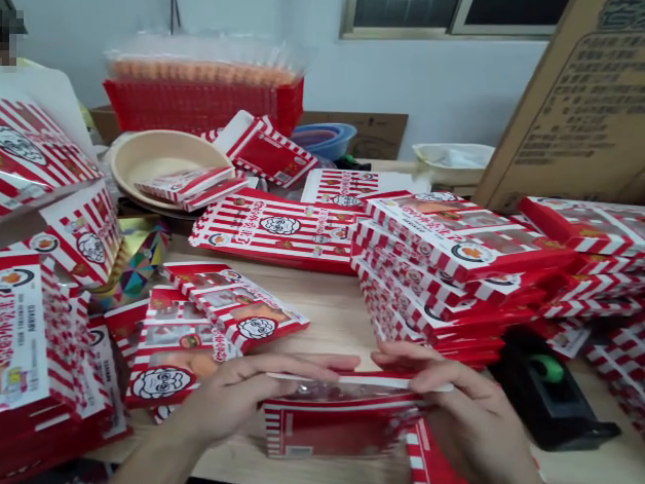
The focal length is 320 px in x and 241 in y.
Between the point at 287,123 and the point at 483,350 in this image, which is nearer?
the point at 483,350

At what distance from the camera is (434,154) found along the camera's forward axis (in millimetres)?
1125

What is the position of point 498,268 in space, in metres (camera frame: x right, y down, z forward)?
(0.163, 0.034, 0.325)

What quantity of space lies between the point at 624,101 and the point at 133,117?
3.024 feet

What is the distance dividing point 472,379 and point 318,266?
401mm

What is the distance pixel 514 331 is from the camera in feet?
1.499

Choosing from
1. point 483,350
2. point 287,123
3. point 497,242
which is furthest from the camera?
point 287,123

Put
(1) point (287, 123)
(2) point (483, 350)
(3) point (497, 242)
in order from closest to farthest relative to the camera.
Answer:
(3) point (497, 242) → (2) point (483, 350) → (1) point (287, 123)

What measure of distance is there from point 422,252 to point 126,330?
0.433m

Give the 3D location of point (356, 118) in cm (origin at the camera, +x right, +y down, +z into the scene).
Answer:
(18.2, -94.7, 195.2)

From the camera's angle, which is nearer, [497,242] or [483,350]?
[497,242]

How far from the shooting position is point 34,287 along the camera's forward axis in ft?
0.970

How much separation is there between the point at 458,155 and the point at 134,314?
3.669ft

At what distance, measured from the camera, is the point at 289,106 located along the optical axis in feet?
2.604

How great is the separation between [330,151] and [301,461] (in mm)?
907

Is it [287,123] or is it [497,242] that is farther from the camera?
[287,123]

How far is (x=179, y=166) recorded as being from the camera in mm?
748

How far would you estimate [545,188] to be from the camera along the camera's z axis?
50.8 cm

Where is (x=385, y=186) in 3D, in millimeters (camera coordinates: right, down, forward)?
(143, -175, 803)

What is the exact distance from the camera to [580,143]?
456 millimetres

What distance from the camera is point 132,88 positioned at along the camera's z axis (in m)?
0.739

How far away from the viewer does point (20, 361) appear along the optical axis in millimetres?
225

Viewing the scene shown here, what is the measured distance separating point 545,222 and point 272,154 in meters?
0.584
